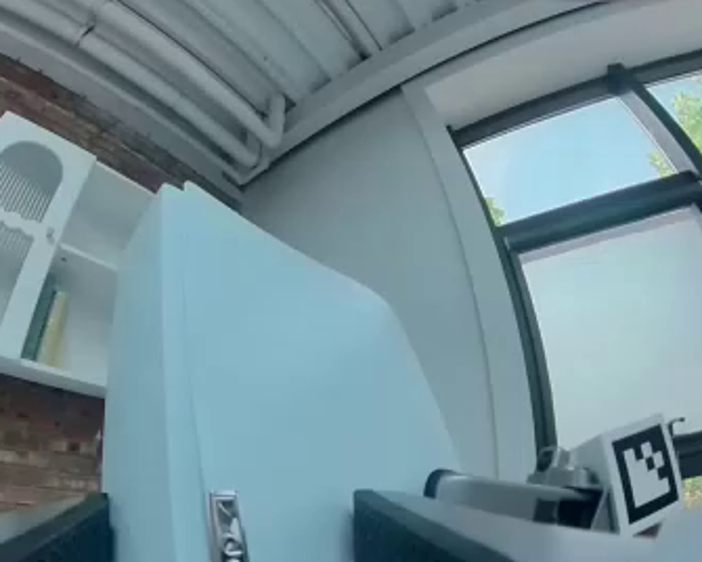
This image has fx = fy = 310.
how far away is pixel (317, 189) from the camera in this shot
Answer in inches.
61.6

From the camera, how far is pixel (15, 89) (inches)?
30.6

In the actual world, pixel (306, 59) is how far from pixel (15, 89) (inches)?
56.2

Find the distance between pixel (122, 76) and the camera. Answer in inches.
43.2

Tell me how far into the scene pixel (223, 116) sits, measured from the camera. Answer in inches.
59.2

